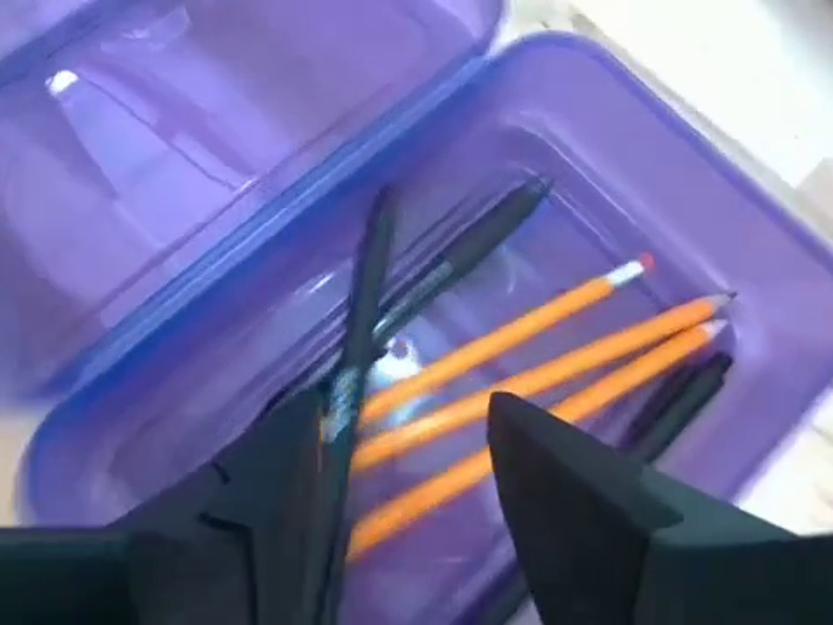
(1) How far is the orange pencil at <530, 382> in front of your fingers, counting only the direction they point?
Solution: 6.9 centimetres
(2) How far to the side of the end effector does the orange pencil at <530, 382> lie?
Solution: 4.6 centimetres right
